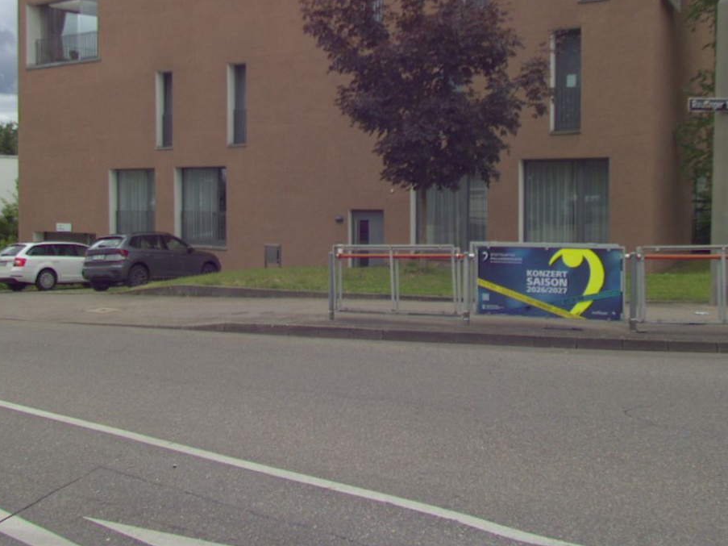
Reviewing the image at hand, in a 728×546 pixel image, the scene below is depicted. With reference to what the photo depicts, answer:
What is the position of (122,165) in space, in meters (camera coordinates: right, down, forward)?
(-8.54, -3.66, 27.70)

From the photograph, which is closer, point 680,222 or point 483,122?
point 483,122

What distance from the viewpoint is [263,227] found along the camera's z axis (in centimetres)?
2507

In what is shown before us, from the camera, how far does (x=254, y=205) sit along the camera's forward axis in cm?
2520

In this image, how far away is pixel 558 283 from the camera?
1049cm

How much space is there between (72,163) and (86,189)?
1214 millimetres

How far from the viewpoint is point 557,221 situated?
2146 centimetres

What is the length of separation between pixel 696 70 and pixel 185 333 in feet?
68.0

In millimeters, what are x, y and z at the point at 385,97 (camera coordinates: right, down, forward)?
(474, -3753, 17611)

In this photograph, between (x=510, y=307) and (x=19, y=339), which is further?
(x=19, y=339)

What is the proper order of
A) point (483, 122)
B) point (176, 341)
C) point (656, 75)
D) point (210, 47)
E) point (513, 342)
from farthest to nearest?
point (210, 47), point (656, 75), point (483, 122), point (176, 341), point (513, 342)

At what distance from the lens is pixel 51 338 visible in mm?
12324

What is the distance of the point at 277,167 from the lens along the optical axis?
24.7 meters

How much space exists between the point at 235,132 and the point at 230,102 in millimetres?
960

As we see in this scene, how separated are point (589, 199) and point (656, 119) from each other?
8.22 feet

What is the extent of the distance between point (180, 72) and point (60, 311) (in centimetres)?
1175

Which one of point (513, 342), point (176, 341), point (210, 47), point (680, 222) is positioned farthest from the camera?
point (210, 47)

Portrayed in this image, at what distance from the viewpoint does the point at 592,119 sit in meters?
20.2

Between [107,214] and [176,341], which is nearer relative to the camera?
[176,341]

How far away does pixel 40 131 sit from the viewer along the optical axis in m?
29.6

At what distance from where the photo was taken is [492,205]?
2154 centimetres

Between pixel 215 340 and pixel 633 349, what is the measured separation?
554cm

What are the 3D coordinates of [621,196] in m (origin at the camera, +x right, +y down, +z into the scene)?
(6.24, -1.83, 20.03)
